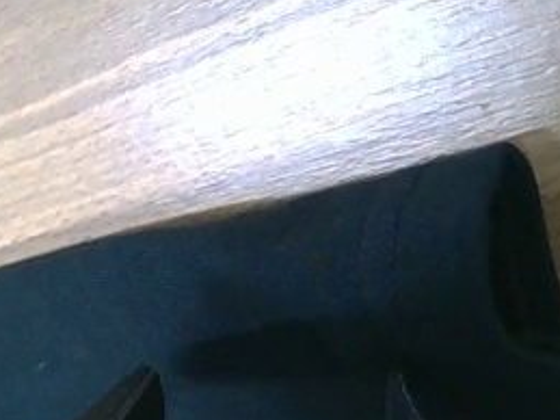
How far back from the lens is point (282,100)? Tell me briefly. Roughly 14.8 cm from the viewpoint.
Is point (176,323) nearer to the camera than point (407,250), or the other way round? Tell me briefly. Point (407,250), it seems.
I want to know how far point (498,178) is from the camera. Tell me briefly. About 12.9 cm.
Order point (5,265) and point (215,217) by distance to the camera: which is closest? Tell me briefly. Point (215,217).
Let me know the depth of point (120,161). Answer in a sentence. I'd estimate 16.9 cm.
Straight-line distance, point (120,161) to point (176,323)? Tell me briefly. 3.4 cm
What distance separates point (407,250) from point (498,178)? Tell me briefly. approx 2.0 cm
